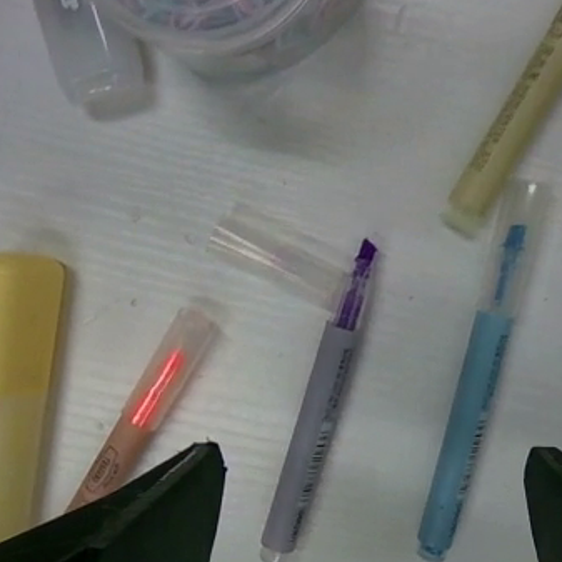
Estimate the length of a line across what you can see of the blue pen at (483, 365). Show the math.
True size ≈ 11.7 cm
Edge pixels: (435, 561), (530, 182)
Apparent size = √((530 - 435)² + (561 - 182)²) = 391 px
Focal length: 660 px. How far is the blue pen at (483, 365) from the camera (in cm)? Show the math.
Depth = focal length × true size / apparent size = 660 × 11.7 / 391 = 19.7 cm
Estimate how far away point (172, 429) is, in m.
0.209
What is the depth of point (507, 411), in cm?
20.2
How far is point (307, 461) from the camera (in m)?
0.206
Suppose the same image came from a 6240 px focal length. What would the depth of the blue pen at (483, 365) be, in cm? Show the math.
Depth = focal length × true size / apparent size = 6240 × 11.7 / 391 = 186.7 cm
